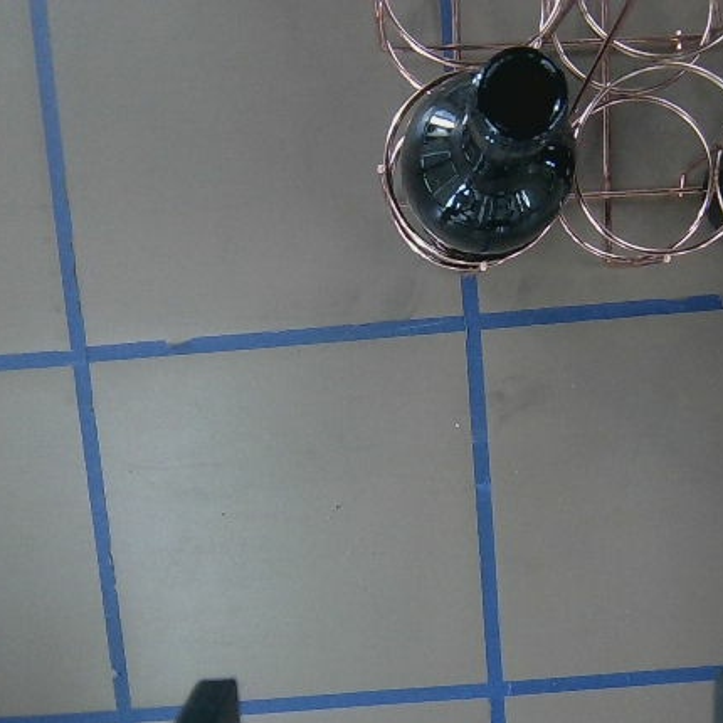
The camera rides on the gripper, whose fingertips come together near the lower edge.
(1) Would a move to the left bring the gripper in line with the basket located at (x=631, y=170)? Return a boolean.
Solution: False
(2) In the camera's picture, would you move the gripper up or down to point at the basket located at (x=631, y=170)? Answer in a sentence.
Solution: To face the basket located at (x=631, y=170) head-on, the arm should shift in its camera frame up.
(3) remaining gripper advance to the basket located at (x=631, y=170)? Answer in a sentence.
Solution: The fingertips would draw even with the basket located at (x=631, y=170) after a forward move of 32.1 cm.
